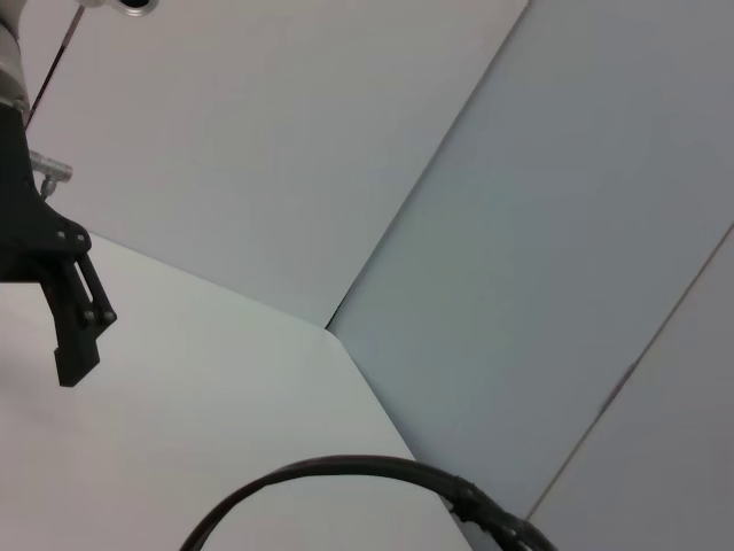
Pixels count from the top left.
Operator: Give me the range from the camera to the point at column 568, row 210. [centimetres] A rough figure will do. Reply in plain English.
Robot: Roughly 66 centimetres from the viewpoint.
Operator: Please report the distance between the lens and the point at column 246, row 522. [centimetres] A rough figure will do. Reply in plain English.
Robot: Roughly 44 centimetres.
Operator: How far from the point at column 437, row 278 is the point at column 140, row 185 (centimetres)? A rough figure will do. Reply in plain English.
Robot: Roughly 34 centimetres.
